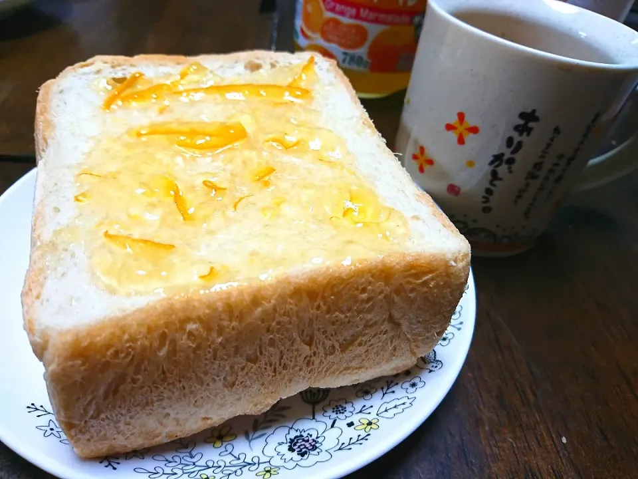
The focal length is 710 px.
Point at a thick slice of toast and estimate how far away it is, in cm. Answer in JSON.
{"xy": [222, 244], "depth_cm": 19.4}
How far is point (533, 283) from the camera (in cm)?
26.5
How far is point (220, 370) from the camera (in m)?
0.190
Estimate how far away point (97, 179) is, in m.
0.205
